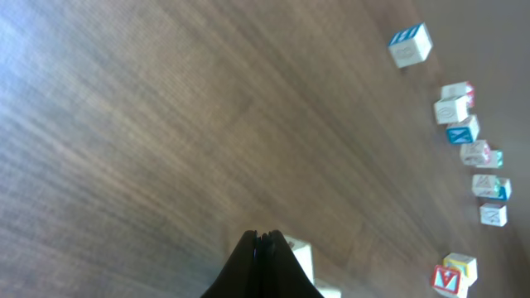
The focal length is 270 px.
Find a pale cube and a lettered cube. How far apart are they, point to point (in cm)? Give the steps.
Pale cube: at (451, 106), depth ≈ 34.9 cm
Lettered cube: at (462, 131), depth ≈ 37.8 cm
Offset in the image plane ≈ 4.7 cm
Depth offset = 37.8 - 34.9 = 2.9 cm
Straight-line distance = sqrt(offset in the image plane^2 + depth offset^2) = sqrt(4.7^2 + 2.9^2) = 5.5 cm
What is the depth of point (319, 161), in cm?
22.4
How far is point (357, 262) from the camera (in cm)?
25.1
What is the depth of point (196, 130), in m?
0.160
